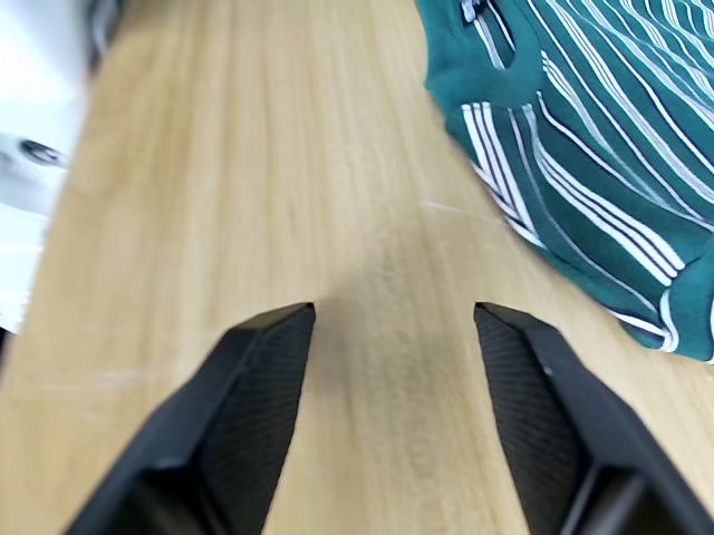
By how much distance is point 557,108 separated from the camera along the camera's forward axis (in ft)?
0.60

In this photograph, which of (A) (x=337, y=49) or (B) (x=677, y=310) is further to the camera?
(A) (x=337, y=49)

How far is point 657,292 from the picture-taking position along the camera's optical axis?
5.55 inches

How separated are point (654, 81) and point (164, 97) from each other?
0.907 feet

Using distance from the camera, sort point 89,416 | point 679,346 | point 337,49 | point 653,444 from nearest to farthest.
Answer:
1. point 653,444
2. point 89,416
3. point 679,346
4. point 337,49

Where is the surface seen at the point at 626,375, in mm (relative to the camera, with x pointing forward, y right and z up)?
(130, 102, -35)

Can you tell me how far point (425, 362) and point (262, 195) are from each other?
9.3 cm

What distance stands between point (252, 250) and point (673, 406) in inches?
6.74

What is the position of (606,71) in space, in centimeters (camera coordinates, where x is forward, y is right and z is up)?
(20.3, 14.8, 12.9)

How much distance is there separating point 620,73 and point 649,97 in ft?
0.08

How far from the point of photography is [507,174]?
0.16 metres

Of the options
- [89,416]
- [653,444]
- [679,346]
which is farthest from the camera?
[679,346]

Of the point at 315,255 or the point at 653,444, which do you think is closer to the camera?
the point at 653,444

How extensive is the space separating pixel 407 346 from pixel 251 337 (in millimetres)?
65

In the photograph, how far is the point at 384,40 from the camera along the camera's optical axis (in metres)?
0.20

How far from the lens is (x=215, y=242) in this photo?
0.419ft

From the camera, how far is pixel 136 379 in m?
0.10

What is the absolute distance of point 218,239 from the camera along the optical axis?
129 millimetres

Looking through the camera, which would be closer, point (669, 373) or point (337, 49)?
point (669, 373)

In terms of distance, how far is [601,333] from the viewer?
5.37 inches

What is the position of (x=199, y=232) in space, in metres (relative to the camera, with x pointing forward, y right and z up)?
(0.129, -0.062, 0.020)

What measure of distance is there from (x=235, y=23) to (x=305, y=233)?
0.472ft

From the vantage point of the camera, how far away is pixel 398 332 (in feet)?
0.40
